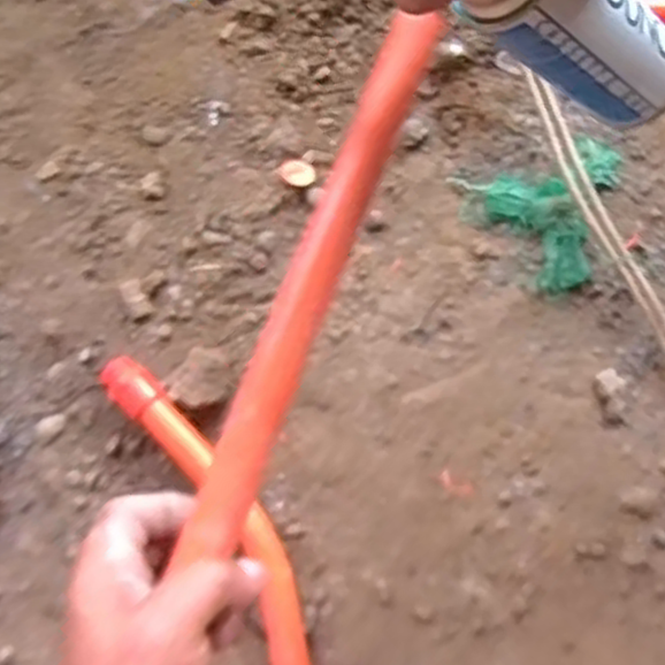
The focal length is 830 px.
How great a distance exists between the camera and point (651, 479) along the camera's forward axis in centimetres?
65.3

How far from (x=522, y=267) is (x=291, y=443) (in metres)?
0.24

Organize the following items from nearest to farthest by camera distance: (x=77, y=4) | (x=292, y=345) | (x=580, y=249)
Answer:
(x=292, y=345), (x=580, y=249), (x=77, y=4)

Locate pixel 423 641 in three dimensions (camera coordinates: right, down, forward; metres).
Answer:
(0.070, 0.235, 0.643)

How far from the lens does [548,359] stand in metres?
0.69

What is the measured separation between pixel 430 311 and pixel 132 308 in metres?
0.26

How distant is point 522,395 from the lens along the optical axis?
0.68 meters

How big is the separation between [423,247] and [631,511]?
272 mm

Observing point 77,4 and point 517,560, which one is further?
point 77,4

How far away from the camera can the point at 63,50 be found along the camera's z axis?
77.3cm

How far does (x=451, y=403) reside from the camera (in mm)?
681

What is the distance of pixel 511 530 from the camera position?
653 mm

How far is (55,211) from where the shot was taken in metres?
0.74

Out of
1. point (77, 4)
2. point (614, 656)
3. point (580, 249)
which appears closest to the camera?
point (614, 656)

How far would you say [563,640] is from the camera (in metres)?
0.63

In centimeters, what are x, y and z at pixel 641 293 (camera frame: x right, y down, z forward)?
(25.4, -3.1, 66.6)

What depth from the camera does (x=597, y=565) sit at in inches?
25.05

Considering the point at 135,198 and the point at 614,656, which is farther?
the point at 135,198

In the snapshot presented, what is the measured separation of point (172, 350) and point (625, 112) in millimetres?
416

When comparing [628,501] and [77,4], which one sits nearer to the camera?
[628,501]

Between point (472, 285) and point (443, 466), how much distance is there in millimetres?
153

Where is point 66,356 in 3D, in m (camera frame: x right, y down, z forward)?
(-0.227, 0.019, 0.724)

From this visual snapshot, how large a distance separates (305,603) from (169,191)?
368 mm
